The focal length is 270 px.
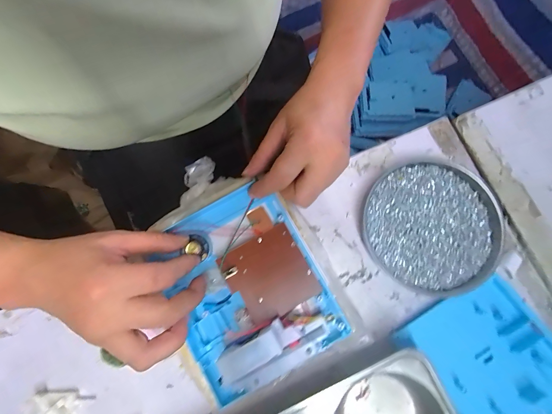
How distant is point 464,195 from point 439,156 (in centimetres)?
5.1

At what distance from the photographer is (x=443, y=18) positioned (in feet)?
3.415

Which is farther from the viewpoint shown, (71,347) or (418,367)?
(71,347)

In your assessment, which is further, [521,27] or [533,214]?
[521,27]

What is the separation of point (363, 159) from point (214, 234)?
0.602 ft

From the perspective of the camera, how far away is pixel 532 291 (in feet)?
0.932

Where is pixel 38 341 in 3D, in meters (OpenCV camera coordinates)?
(-0.246, 0.139, 0.283)

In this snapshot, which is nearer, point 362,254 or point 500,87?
point 362,254

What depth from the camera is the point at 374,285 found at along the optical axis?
290 mm

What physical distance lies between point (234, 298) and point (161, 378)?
0.382ft

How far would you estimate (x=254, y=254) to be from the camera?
10.11 inches

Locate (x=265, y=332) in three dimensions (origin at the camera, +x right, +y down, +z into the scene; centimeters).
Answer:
(-0.9, 10.1, 22.0)

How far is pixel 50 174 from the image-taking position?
1.691ft

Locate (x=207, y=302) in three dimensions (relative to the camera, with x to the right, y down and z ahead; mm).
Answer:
(-65, 90, 257)

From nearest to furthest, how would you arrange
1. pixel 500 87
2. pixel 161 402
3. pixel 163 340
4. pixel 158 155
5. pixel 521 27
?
1. pixel 163 340
2. pixel 161 402
3. pixel 158 155
4. pixel 521 27
5. pixel 500 87

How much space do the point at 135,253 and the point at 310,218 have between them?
0.566ft

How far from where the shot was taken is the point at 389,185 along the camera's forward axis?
294 millimetres

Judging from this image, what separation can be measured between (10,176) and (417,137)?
0.630 m

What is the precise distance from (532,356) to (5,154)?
2.451 feet

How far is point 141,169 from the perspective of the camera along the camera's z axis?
426 millimetres

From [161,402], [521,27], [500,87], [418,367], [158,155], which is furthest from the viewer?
[500,87]

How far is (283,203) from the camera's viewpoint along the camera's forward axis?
26.5 cm

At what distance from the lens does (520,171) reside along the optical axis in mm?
301
